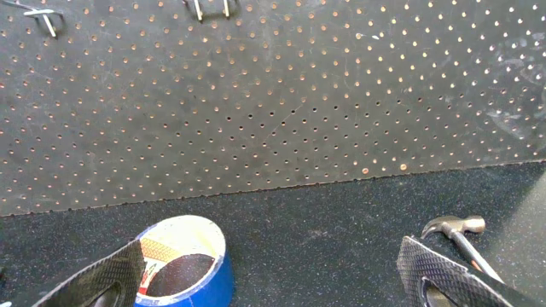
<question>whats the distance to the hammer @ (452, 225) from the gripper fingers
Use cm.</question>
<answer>25.4 centimetres</answer>
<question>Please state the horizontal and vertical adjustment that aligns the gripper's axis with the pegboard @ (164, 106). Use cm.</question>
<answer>left: 13.0 centimetres and down: 2.9 centimetres</answer>
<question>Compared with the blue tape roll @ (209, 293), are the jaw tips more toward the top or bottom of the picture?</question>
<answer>top</answer>
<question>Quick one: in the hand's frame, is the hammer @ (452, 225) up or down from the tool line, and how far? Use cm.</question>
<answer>down: 11.7 centimetres</answer>
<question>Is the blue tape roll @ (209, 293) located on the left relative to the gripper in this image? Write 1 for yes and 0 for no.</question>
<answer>1</answer>
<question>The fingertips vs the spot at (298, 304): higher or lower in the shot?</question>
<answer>higher</answer>
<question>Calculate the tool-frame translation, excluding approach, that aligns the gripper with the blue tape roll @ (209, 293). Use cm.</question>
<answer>left: 4.9 centimetres and down: 12.0 centimetres</answer>
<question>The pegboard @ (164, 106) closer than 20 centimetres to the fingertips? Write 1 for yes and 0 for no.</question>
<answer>0</answer>
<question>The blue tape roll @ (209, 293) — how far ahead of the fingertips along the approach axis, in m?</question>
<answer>0.064 metres</answer>
